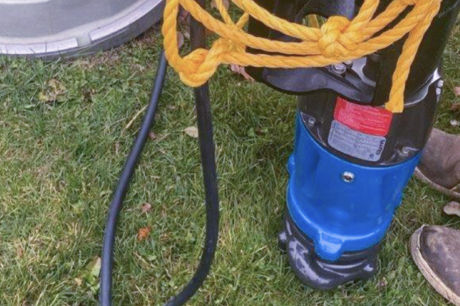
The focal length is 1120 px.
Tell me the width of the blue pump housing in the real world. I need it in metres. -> Best guess: 0.16 metres.
